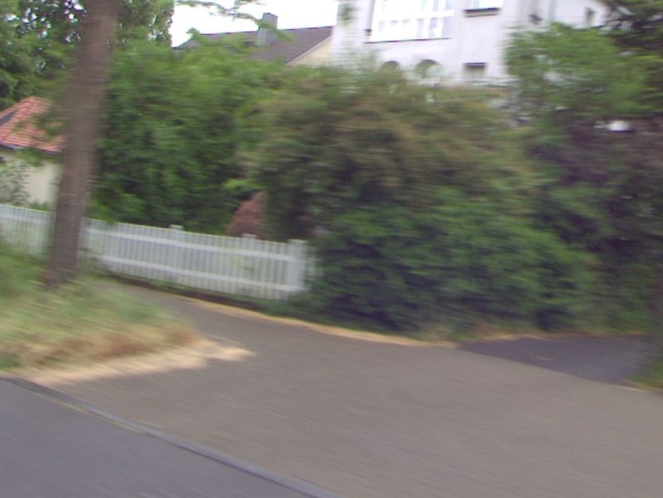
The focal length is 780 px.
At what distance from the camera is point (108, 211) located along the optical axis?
46.7 ft

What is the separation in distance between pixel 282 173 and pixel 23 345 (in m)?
4.97

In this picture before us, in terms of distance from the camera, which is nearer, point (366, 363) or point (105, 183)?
point (366, 363)

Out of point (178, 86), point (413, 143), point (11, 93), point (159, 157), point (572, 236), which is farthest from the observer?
point (11, 93)

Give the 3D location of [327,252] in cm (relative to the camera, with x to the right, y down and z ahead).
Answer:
(-3, 5, 1064)

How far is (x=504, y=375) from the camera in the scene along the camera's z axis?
27.1 ft

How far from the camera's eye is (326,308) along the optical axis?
10.7 m

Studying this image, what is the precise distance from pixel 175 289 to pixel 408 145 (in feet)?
15.4

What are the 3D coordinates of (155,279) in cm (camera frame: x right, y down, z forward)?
(-281, 48, 1318)

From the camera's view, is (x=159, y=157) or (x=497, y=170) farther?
(x=159, y=157)

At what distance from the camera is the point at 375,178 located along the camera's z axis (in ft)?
36.3

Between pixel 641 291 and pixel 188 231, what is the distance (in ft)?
28.4

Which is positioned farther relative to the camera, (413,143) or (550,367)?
(413,143)

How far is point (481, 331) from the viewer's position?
428 inches

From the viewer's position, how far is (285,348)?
8788 millimetres

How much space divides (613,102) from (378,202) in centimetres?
494

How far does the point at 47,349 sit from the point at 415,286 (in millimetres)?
4696

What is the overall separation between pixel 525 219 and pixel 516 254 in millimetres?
1438

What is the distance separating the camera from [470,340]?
1046 cm

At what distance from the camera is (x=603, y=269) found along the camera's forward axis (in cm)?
1365

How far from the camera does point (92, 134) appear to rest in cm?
836

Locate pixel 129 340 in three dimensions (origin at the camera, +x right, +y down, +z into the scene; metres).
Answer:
(-1.93, 0.85, 7.89)

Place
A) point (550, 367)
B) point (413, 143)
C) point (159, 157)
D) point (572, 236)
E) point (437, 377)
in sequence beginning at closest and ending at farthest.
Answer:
point (437, 377) → point (550, 367) → point (413, 143) → point (572, 236) → point (159, 157)
